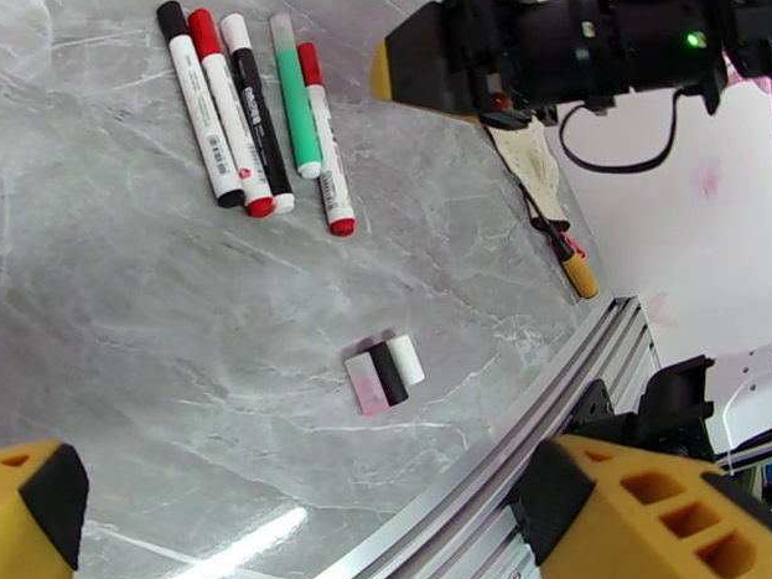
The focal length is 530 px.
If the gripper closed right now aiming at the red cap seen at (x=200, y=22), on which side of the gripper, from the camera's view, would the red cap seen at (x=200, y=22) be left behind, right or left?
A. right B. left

B.

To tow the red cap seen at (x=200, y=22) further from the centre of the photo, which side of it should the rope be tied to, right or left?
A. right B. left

B.

